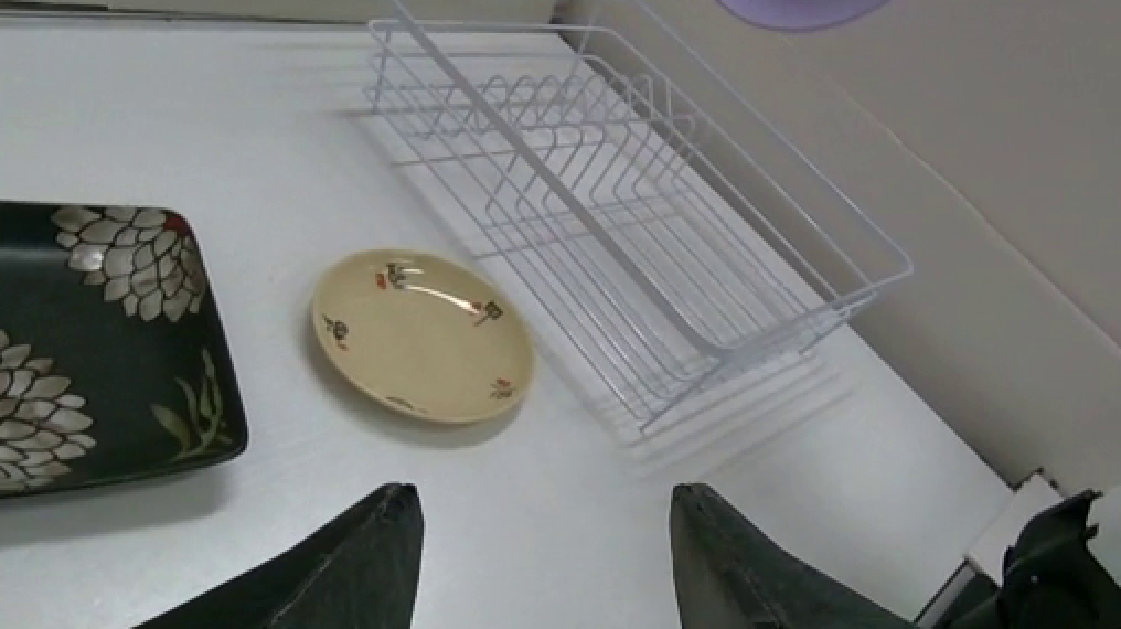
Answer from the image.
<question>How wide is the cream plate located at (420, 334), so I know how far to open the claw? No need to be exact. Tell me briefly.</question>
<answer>Best guess: 15 cm.</answer>
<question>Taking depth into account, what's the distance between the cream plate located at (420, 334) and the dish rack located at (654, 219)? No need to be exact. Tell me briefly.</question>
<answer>About 33 cm apart.</answer>
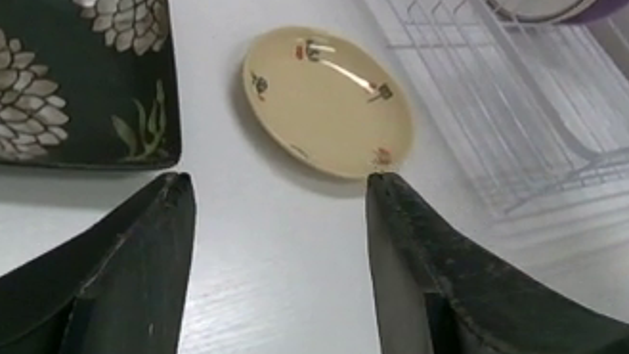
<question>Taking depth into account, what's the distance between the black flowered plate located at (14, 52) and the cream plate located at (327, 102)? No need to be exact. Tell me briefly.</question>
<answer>About 24 cm apart.</answer>
